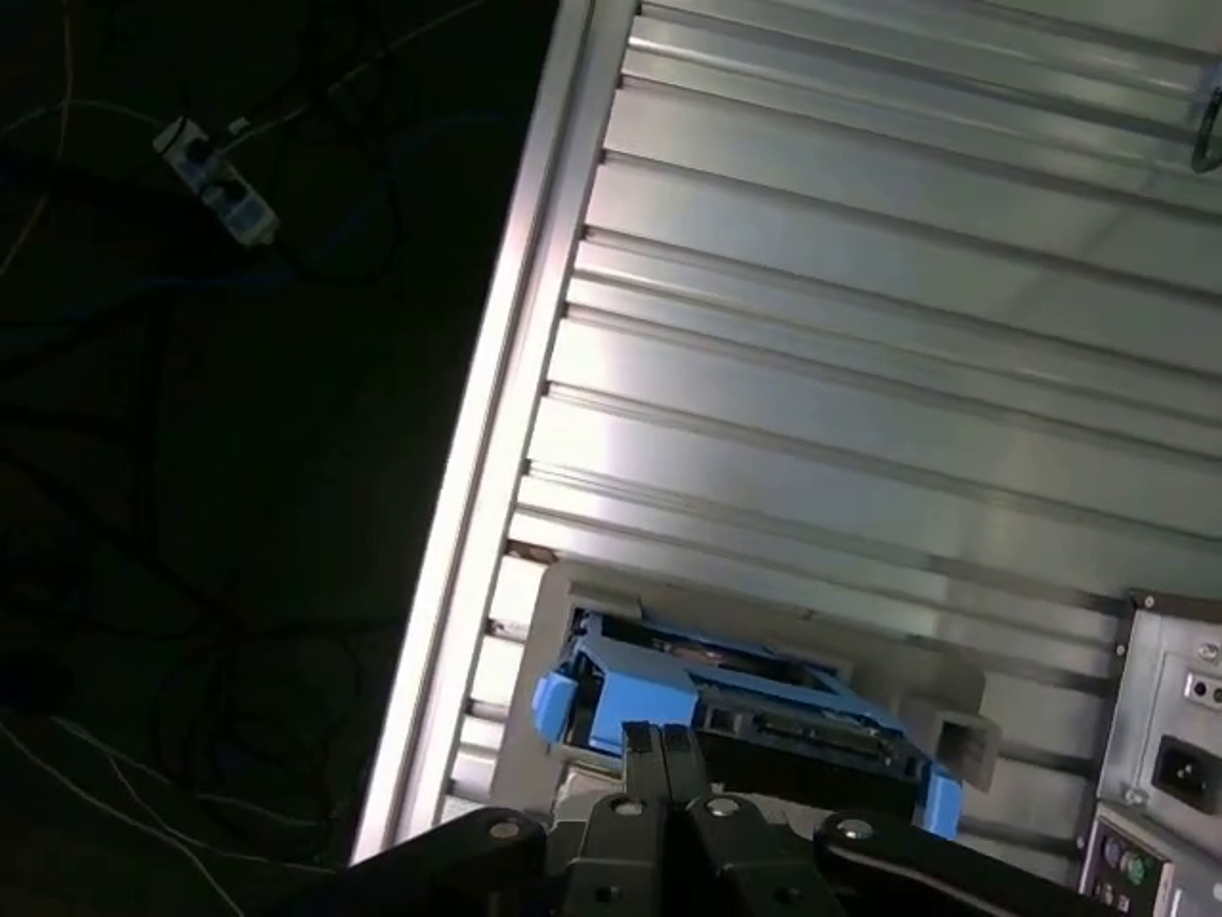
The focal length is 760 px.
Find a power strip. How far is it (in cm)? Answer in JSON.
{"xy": [216, 172], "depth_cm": 118.5}
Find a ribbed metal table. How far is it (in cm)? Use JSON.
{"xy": [860, 287], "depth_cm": 37.3}
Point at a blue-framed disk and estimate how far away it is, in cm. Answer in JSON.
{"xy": [755, 705], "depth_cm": 22.0}
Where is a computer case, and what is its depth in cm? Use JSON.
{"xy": [1165, 767], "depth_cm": 33.1}
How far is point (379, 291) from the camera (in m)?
1.203
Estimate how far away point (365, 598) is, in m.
1.189
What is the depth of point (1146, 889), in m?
0.312
